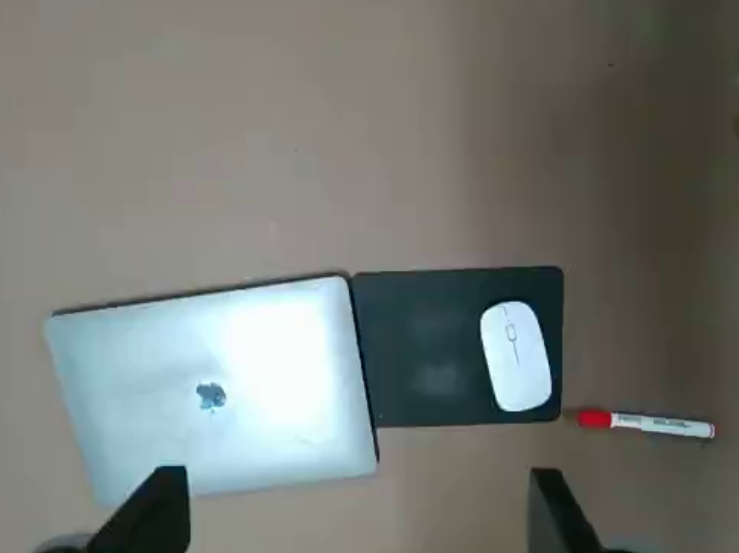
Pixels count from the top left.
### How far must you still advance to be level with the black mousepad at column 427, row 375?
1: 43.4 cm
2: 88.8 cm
1

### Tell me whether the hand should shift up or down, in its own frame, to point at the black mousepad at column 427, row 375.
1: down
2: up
1

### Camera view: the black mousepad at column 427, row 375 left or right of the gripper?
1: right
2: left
1

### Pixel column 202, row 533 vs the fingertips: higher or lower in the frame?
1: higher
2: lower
2

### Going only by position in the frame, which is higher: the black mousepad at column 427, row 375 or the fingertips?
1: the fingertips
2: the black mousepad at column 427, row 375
2

